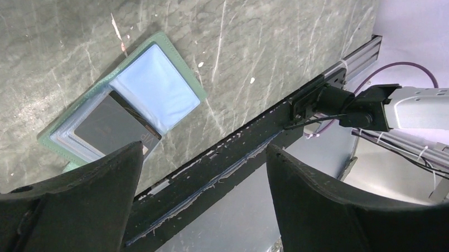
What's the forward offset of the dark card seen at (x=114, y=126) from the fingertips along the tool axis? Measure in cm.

6.6 cm.

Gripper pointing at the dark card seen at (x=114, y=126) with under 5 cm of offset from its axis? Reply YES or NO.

NO.

